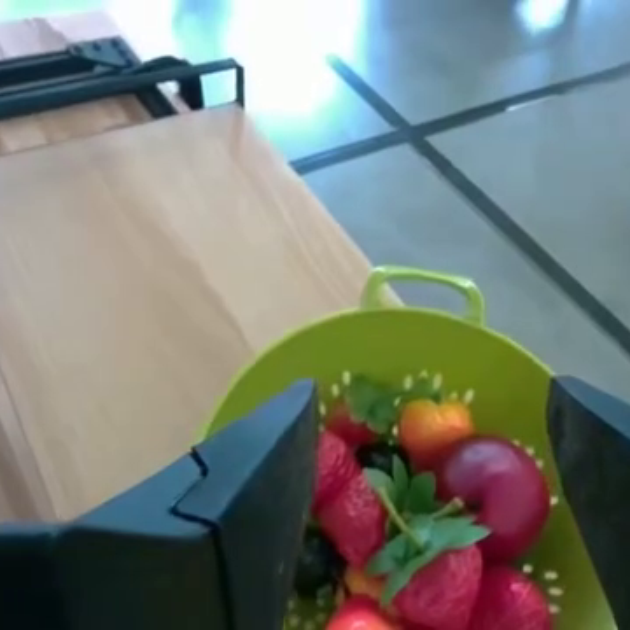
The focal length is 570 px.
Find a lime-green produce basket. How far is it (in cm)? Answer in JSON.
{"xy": [385, 342], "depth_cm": 24.2}
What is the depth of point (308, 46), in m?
2.486
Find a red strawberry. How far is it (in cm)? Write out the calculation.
Location: (503, 585)
Endpoints: (478, 597), (543, 597)
Size in pixels = 543 - 478 = 65 px
Physical size: about 2.1 cm
Depth = focal length * physical size / size in pixels = 570 * 2.1 / 65 = 18.4 cm
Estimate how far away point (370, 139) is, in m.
2.158
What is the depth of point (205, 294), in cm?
30.8
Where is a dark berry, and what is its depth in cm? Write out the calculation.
Location: (319, 567)
Endpoints: (310, 597), (328, 539)
Size in pixels = sqrt((328 - 310)^2 + (597 - 539)^2) = 61 px
Physical size: about 2.2 cm
Depth = focal length * physical size / size in pixels = 570 * 2.2 / 61 = 20.6 cm
